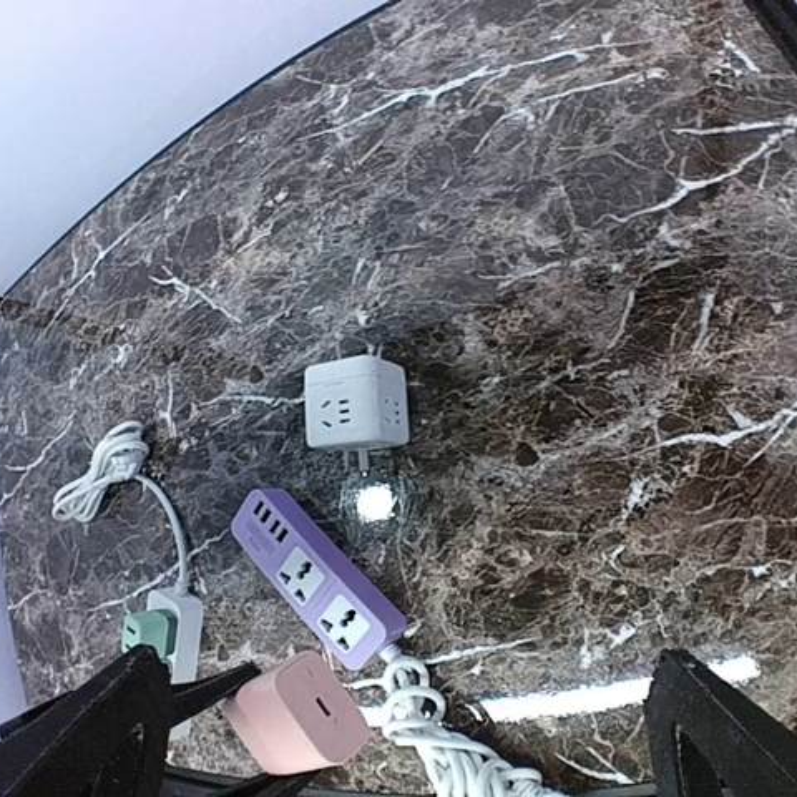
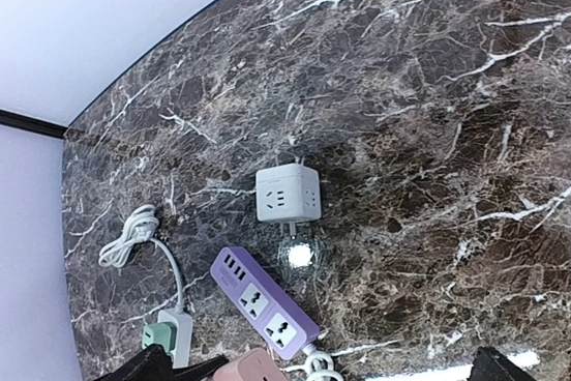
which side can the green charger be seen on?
left
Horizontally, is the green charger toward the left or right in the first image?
left
